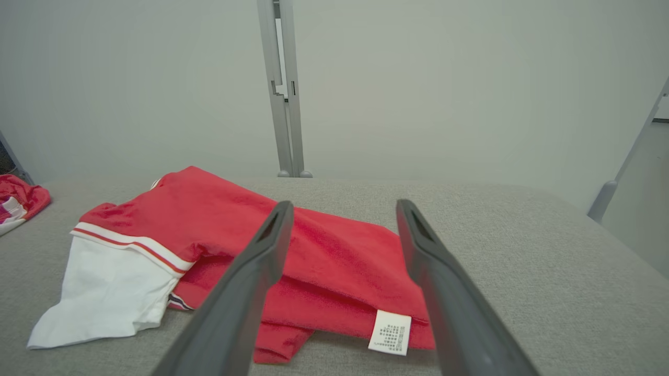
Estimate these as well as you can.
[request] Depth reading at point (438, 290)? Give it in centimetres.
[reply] 7.1
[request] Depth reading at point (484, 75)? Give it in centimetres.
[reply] 63.8
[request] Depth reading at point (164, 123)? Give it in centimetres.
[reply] 75.6
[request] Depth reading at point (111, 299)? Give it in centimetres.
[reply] 23.4
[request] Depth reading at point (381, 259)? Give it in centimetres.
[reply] 24.7
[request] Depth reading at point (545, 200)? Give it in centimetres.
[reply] 42.8
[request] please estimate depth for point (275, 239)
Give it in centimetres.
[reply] 8.5
